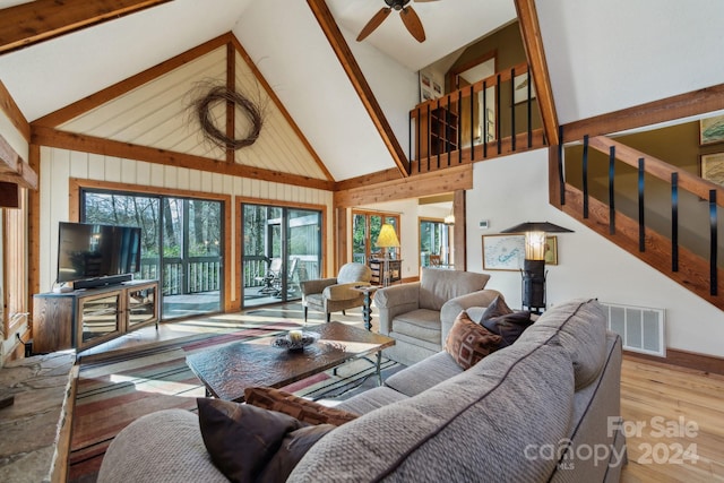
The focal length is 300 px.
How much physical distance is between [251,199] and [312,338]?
398 cm

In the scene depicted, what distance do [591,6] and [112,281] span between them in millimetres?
6069

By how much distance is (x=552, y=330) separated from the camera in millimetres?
1109

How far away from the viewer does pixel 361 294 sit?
4.97 metres

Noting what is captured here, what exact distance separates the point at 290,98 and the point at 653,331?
634 cm

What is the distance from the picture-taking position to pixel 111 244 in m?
3.81

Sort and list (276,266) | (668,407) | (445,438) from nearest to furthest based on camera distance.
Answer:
(445,438), (668,407), (276,266)

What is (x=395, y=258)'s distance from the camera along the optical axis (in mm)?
8820

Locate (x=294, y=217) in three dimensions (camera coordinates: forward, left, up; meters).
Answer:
(6.38, 1.42, 0.50)

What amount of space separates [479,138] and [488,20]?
2748mm

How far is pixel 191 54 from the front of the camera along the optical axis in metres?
4.89

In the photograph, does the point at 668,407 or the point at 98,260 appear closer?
the point at 668,407

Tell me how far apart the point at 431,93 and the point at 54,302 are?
20.6 feet

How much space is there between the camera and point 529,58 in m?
3.30

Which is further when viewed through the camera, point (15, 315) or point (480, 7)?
point (480, 7)

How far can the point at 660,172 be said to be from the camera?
10.1 ft

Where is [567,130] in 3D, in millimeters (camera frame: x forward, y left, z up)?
(3773, -2567, 1386)

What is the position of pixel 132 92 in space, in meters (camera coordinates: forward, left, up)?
(4.38, 3.32, 2.17)

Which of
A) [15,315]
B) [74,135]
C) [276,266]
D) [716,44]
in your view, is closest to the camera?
[716,44]

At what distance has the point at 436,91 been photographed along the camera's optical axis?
5.93m

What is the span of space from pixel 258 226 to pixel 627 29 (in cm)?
568

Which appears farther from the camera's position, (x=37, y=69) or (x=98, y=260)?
(x=98, y=260)

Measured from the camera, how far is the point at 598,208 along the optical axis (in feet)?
11.4
